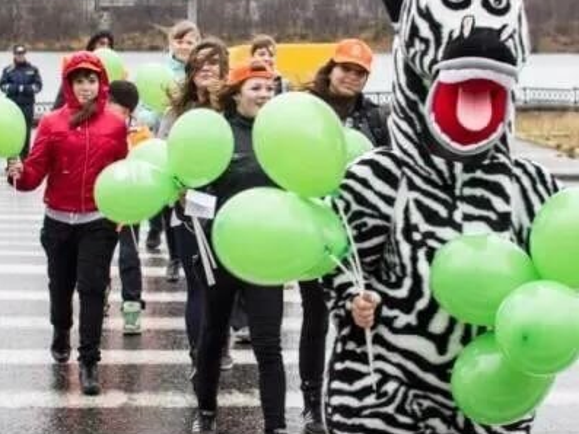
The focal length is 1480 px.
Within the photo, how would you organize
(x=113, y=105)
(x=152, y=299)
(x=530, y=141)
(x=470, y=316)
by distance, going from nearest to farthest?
1. (x=470, y=316)
2. (x=113, y=105)
3. (x=152, y=299)
4. (x=530, y=141)

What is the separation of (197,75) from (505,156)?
337 centimetres

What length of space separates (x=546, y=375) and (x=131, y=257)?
5.58m

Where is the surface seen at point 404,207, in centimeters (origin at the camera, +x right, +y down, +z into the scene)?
(36, -3, 456)

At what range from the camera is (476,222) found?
177 inches

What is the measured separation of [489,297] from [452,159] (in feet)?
1.53

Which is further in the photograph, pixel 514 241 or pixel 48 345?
pixel 48 345

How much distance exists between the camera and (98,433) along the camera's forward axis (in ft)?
23.9

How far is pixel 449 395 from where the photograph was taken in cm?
461

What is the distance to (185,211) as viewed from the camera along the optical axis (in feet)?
24.6

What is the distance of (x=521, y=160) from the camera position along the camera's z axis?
4.66 meters

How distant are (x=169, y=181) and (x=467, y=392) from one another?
2.54 metres

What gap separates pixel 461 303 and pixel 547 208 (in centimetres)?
42

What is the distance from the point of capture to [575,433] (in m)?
7.51

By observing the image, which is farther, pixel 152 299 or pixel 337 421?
pixel 152 299

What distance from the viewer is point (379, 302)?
4.51m

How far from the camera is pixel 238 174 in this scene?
7157 mm

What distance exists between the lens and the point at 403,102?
15.4 feet

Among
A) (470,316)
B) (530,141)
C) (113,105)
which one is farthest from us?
(530,141)

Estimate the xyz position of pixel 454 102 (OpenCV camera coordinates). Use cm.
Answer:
(49, -34, 436)

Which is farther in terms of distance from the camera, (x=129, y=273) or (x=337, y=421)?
(x=129, y=273)

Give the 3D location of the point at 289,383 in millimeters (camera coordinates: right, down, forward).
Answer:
(0, 957, 8494)

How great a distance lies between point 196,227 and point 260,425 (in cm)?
107
